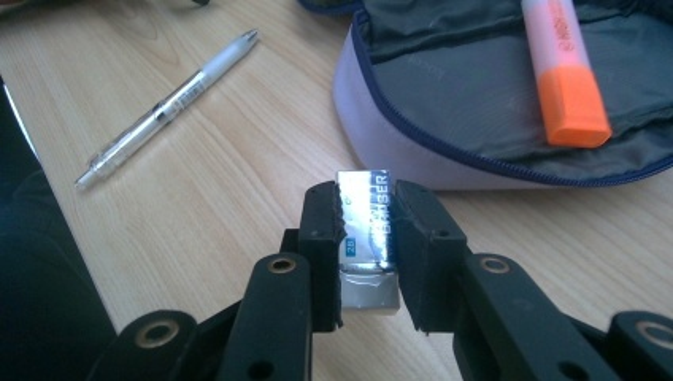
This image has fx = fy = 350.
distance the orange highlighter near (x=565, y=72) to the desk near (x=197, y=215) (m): 0.19
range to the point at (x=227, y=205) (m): 0.17
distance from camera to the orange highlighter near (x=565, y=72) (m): 0.17
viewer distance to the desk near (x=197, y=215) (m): 0.17
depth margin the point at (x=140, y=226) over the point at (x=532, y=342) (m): 0.12
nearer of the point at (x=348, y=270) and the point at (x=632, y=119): point at (x=348, y=270)
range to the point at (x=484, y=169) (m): 0.14
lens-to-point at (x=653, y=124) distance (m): 0.17
